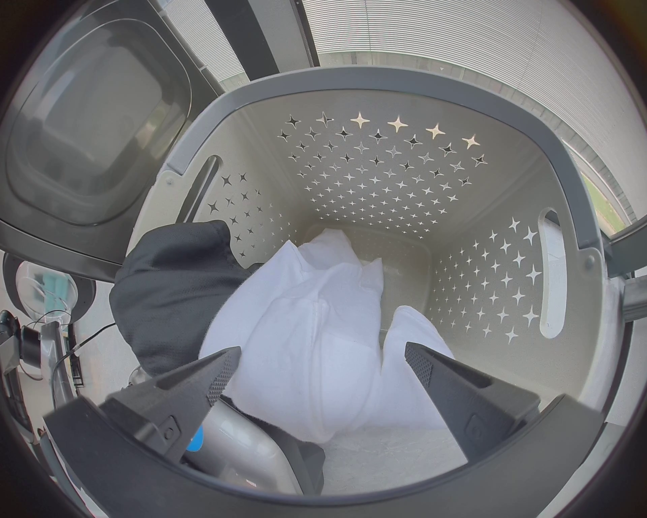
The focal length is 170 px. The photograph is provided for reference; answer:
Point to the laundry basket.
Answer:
(377, 78)

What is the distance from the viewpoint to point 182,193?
16.0 centimetres

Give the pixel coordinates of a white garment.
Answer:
(317, 317)

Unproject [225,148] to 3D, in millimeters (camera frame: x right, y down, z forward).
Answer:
(-120, -138, 180)

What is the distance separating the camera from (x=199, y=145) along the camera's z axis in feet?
0.499

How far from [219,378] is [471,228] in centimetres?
34.8

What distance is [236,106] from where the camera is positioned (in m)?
0.158

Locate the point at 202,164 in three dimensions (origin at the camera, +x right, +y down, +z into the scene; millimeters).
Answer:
(-141, -111, 166)

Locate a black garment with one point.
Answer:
[168,290]

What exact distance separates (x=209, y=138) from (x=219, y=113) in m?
0.034

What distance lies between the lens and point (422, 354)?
0.080 m

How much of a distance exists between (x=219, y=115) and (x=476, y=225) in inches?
15.07

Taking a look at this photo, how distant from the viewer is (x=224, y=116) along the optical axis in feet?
0.514

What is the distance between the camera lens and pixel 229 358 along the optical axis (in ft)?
0.275

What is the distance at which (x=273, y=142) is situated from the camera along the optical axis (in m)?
0.221

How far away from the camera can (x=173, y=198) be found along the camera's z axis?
0.493 feet
